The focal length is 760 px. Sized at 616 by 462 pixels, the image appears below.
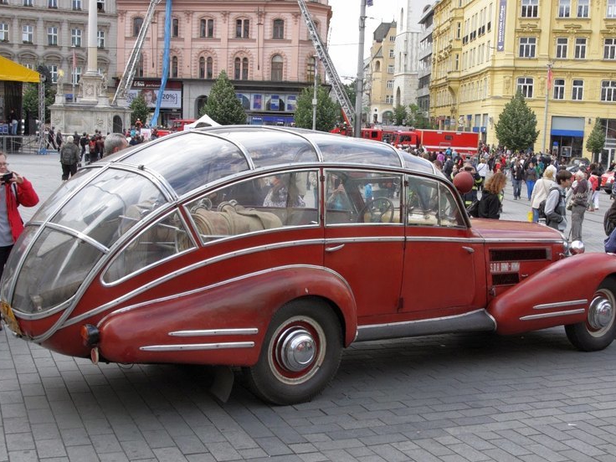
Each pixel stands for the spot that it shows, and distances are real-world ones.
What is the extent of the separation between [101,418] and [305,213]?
2.18m

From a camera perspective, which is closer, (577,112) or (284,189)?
(284,189)

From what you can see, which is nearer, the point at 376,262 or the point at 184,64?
the point at 376,262

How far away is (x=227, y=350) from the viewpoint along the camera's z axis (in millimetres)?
5413

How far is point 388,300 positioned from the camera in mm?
6485

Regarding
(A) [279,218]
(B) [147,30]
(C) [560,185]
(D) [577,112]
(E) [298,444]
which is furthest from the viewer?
(B) [147,30]

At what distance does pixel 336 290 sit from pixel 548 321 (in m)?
2.61

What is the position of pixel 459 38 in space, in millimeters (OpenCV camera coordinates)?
(15697, -19933, 78744)

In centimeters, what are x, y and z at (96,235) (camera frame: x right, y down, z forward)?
(-149, 3, 537)

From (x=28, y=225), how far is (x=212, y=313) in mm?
1794

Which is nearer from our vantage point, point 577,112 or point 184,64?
point 577,112

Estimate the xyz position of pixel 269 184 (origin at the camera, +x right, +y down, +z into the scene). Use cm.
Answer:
(-30, -36, 595)

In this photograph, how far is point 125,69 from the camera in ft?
226

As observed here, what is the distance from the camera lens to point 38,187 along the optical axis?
2213cm

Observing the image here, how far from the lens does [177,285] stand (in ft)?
17.7

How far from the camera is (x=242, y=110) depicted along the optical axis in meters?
68.3

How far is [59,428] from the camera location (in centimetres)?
516

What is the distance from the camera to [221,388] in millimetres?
5729

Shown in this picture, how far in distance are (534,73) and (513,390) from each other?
60221 mm

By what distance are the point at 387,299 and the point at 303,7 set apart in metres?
66.2

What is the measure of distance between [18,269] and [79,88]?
78784mm

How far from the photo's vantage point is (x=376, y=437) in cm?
525

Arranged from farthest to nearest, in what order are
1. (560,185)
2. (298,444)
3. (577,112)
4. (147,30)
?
(147,30)
(577,112)
(560,185)
(298,444)
